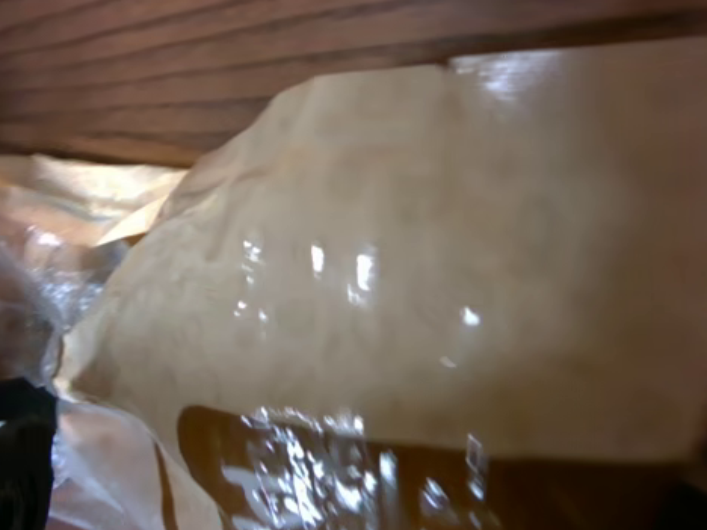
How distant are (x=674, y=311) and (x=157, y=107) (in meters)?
0.116

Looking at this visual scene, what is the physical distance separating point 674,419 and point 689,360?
1.2 centimetres

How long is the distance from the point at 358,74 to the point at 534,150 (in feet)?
0.114

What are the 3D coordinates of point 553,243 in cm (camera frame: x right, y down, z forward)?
(3.3, -0.4, 8.6)

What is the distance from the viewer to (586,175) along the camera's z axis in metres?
0.082

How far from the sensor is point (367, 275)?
0.302 feet

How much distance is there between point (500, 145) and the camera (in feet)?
0.279

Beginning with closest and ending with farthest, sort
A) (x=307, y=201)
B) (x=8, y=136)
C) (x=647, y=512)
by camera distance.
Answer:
(x=647, y=512) → (x=307, y=201) → (x=8, y=136)

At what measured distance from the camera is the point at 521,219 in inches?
3.37

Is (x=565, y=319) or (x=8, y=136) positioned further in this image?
(x=8, y=136)

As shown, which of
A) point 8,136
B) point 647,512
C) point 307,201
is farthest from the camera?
point 8,136

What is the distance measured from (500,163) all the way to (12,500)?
3.96 inches

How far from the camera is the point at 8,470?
0.076 m

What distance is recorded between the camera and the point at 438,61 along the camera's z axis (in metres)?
0.087

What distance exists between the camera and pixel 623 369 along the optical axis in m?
0.089

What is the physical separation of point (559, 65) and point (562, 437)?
64 mm

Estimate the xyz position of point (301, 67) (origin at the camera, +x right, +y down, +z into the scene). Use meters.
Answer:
(-0.011, -0.040, 0.098)

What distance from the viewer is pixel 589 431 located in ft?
0.299

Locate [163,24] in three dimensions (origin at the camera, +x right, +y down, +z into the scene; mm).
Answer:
(-44, -55, 108)

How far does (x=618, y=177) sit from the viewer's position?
0.081 meters

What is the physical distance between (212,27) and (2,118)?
0.093 m

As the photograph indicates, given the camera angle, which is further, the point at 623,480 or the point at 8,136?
the point at 8,136
